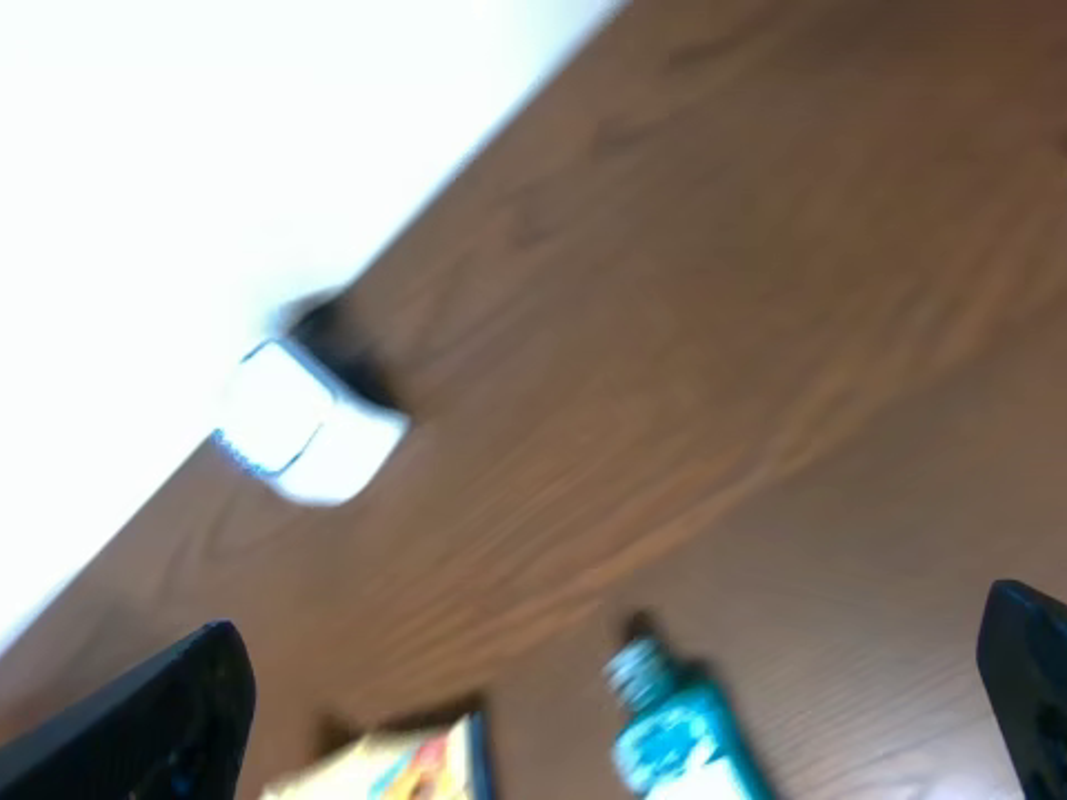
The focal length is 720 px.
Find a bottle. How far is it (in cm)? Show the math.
Pixel: (679, 752)
Endpoints: (616, 762), (727, 706)
Size in pixels = √((727 − 616)² + (762 − 706)²) = 124 px
Real size ≈ 8.0 cm
Distance from the camera = focal length × real size / size in pixels = 720 × 8.0 / 124 = 46.5 cm
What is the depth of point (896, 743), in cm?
40.1
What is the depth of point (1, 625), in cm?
82.6
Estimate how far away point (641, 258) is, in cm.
50.5
